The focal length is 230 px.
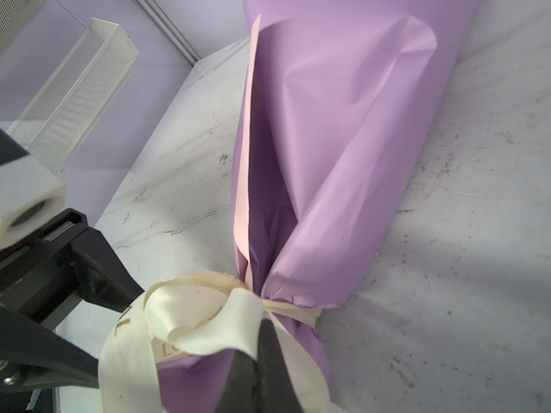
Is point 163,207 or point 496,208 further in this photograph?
point 163,207

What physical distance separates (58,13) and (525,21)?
2.561 feet

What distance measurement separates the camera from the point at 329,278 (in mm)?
136

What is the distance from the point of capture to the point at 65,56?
488mm

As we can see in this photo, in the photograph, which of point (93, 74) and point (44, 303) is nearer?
point (44, 303)

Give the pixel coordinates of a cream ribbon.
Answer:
[200, 322]

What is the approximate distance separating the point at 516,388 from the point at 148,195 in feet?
1.653

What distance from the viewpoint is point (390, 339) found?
0.493ft

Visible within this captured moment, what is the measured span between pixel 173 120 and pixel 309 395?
61.1 centimetres

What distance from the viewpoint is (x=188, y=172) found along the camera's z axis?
0.394m

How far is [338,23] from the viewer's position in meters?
0.113

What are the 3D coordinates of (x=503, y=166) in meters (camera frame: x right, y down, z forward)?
(0.141, -0.024, 0.158)

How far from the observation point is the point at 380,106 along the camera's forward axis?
4.26 inches

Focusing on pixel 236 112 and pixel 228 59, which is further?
pixel 228 59

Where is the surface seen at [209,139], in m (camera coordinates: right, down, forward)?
(-0.118, -0.112, 0.401)

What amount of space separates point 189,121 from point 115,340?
47.1cm

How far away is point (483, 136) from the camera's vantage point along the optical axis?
171 mm

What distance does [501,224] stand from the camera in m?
0.146
